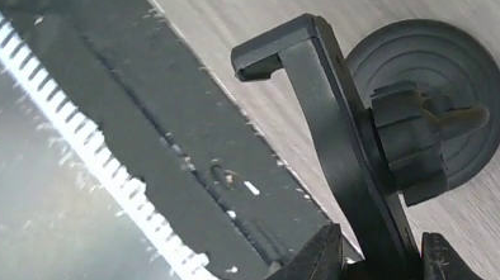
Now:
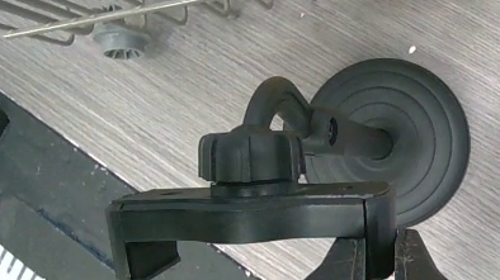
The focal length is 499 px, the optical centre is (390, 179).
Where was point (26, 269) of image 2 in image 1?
[58, 91]
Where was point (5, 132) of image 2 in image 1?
out of view
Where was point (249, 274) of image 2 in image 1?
[281, 164]
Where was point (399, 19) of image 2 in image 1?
out of view
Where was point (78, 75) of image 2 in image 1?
out of view
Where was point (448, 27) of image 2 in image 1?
out of view
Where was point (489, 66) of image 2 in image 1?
out of view
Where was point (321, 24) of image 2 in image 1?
out of view
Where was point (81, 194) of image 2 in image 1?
[131, 34]
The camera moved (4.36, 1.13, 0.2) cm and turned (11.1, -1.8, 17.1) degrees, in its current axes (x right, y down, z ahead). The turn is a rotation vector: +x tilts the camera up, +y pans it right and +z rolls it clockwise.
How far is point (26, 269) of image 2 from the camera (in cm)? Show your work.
In image 1: (58, 91)
Lens distortion: too large to triangulate
Depth: about 38.6 cm
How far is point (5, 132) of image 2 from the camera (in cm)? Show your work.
In image 1: out of view, so can't triangulate
Depth: about 38.7 cm
